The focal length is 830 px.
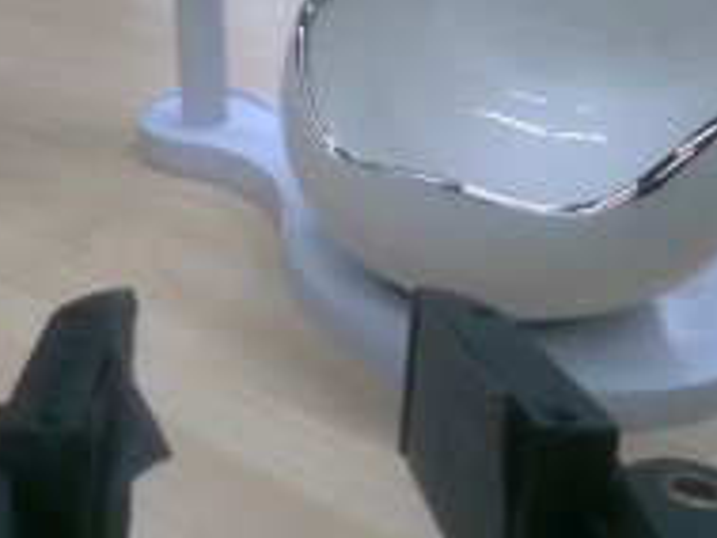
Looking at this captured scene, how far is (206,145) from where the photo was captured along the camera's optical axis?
0.332 metres

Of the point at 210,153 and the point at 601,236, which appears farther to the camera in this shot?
the point at 210,153

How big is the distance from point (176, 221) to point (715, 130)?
184mm

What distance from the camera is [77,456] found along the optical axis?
0.224ft

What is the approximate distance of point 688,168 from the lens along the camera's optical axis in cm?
19.5

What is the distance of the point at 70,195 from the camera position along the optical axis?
319 mm

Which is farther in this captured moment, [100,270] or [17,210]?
[17,210]

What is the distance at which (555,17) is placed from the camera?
280 mm

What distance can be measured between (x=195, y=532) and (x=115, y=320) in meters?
0.123

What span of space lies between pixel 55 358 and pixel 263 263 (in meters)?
0.212

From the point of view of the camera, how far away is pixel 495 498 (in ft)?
0.266

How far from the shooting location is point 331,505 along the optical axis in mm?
210

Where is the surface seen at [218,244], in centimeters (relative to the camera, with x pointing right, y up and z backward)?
(-5.2, 0.9, -29.9)

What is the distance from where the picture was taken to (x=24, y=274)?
0.275m

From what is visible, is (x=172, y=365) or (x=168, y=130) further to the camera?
(x=168, y=130)

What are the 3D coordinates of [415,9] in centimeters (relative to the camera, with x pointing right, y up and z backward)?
(1.7, 8.2, -27.3)

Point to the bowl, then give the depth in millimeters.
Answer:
[551,130], 286 millimeters

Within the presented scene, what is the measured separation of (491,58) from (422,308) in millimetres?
203
